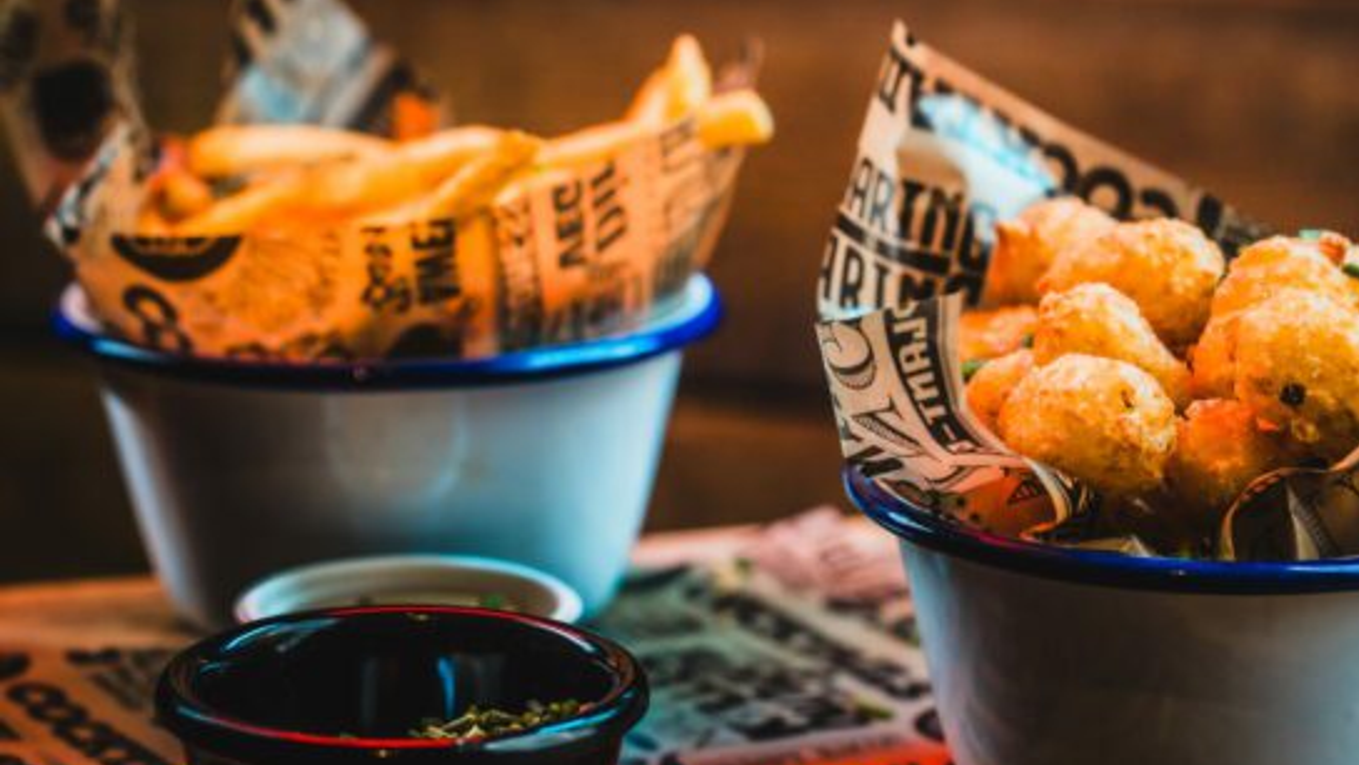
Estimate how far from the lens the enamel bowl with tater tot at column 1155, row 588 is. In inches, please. The depth is 19.2 inches.
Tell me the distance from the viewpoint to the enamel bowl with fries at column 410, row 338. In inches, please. Close to 23.5 inches.
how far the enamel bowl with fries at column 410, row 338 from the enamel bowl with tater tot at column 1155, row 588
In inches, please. Somewhere around 6.8 inches.
